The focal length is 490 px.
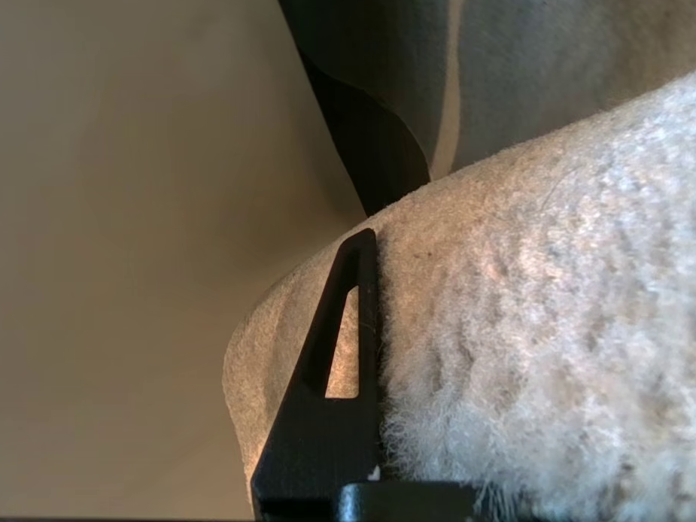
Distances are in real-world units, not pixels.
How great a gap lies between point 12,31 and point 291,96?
0.128 meters

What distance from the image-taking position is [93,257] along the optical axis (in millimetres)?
238

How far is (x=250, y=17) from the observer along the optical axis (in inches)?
8.56

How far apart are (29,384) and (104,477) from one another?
0.148 meters

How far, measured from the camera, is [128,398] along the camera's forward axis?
32.7cm

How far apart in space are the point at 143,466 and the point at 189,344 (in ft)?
0.453

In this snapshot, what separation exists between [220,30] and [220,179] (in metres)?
0.078

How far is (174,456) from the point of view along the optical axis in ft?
1.404

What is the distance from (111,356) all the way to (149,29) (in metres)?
0.189

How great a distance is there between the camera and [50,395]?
276 millimetres

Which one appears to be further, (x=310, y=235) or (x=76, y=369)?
(x=310, y=235)

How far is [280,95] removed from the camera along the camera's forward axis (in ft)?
0.842

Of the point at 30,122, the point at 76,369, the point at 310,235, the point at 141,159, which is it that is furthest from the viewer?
the point at 310,235

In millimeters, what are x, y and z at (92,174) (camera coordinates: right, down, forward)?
(-109, -36, 211)

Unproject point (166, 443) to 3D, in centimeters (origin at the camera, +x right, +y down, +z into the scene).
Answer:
(-14.9, 15.1, 40.2)

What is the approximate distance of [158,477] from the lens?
430 millimetres

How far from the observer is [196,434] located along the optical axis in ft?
1.407

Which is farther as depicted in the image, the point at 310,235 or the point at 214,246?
the point at 310,235

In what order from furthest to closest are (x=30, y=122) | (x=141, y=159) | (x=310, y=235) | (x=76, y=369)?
(x=310, y=235), (x=76, y=369), (x=141, y=159), (x=30, y=122)

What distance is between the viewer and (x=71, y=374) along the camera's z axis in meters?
0.277

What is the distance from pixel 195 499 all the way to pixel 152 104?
45.6 centimetres

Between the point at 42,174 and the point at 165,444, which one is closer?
the point at 42,174

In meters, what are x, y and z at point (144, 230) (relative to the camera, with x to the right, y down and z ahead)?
(-0.103, -0.015, 0.250)
